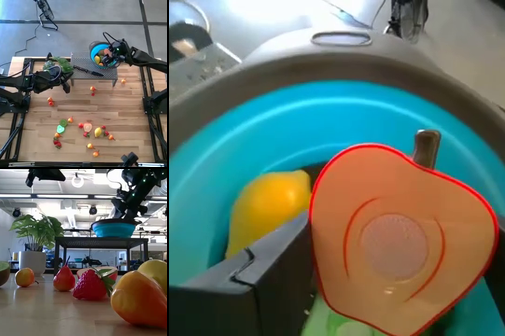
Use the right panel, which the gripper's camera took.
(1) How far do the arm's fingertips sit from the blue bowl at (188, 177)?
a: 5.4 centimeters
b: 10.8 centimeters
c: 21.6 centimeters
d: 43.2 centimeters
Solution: b
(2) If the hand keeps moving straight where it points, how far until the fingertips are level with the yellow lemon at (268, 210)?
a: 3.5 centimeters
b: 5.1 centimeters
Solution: a
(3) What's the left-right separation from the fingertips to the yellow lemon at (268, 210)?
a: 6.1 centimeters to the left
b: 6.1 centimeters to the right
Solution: a
